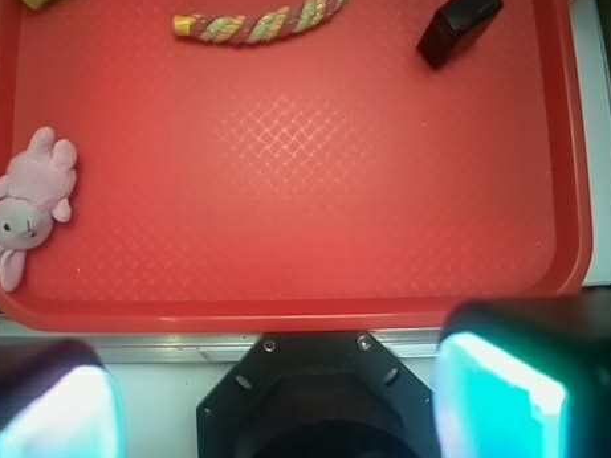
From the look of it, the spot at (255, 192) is 297 mm from the camera.
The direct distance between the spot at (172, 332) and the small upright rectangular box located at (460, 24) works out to 264 mm.
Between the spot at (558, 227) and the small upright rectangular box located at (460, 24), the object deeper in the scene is the spot at (558, 227).
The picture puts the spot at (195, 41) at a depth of 298 mm.
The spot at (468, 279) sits 306 mm from the camera.
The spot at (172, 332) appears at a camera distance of 279 mm.
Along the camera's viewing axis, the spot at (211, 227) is 294 mm out.
